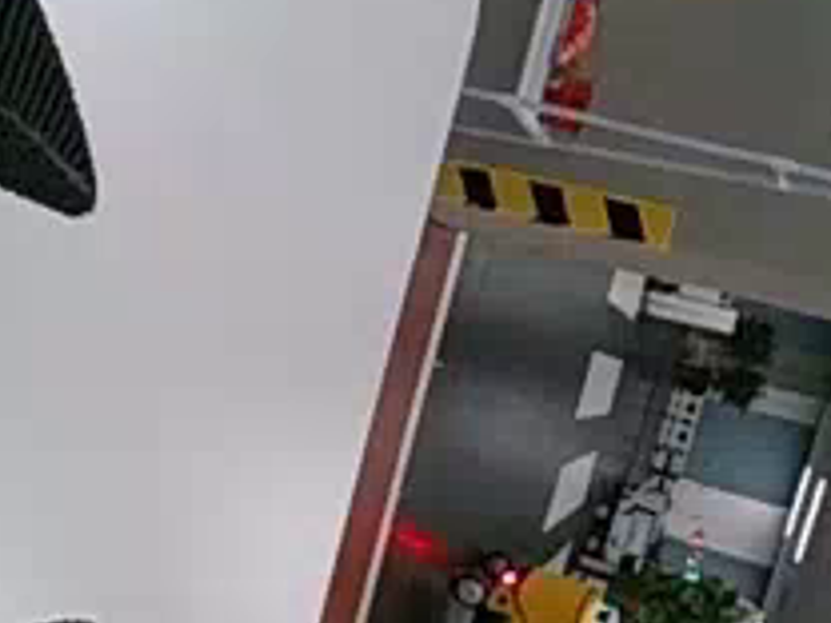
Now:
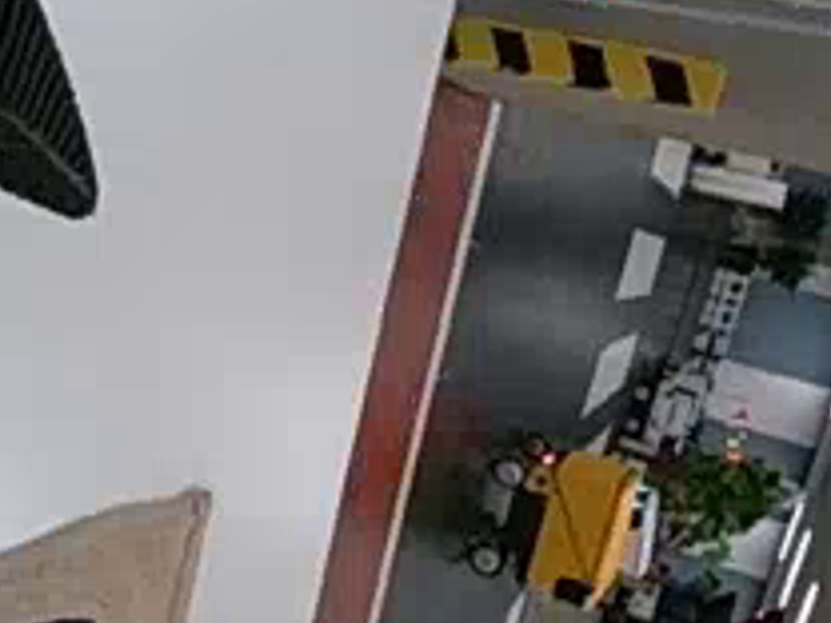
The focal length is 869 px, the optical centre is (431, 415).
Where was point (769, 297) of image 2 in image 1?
[721, 417]
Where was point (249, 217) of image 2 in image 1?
[251, 367]
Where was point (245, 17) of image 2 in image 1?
[259, 197]
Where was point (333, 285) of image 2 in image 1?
[321, 424]
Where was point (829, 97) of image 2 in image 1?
[772, 240]
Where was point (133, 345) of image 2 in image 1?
[143, 485]
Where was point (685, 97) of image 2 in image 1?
[639, 234]
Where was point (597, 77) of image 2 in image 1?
[557, 214]
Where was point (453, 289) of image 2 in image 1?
[417, 408]
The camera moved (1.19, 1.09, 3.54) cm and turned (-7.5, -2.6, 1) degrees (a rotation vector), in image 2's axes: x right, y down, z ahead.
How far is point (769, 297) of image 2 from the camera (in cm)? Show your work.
Same point in image 1: (721, 417)
Lens distortion: small
With the camera's turn undone = (721, 417) rotated by (7.5, 2.6, -1) degrees = (767, 296)
Disparity in x = 767 - 769 = -2 px, too small to triangulate
Depth: about 1382.6 cm
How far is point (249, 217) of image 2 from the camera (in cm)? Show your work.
Same point in image 1: (251, 367)
Lens distortion: small
With the camera's turn undone = (251, 367) rotated by (7.5, 2.6, -1) degrees = (288, 255)
Disparity in x = 288 - 249 = 39 px
Pixels from centre = 288 - 431 = -143 px
Depth = (focal length * move right - pixels from centre * move ahead) / disparity = (869 * 1.19 - (-143) * 3.54) / 39 = (1034.11 - (-506.22)) / 39 = 1540.33 / 39 = 39.5 cm
